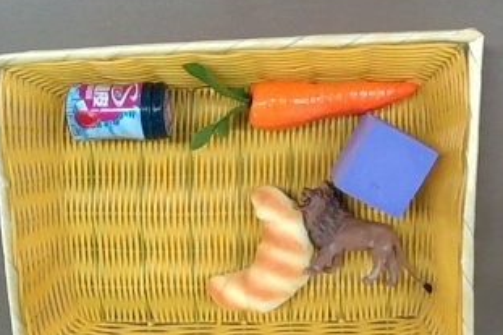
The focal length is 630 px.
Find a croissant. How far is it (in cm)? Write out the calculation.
Position in the image: (257, 288)
Edges: (244, 310), (295, 203)
Apparent span = sqrt((295 - 244)^2 + (310 - 203)^2) = 119 px
Real span ≈ 10.3 cm
Distance from the camera = focal length * real span / apparent span = 630 * 10.3 / 119 = 54.5 cm
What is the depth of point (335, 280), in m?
0.564
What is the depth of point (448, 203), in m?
0.503
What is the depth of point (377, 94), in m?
0.527
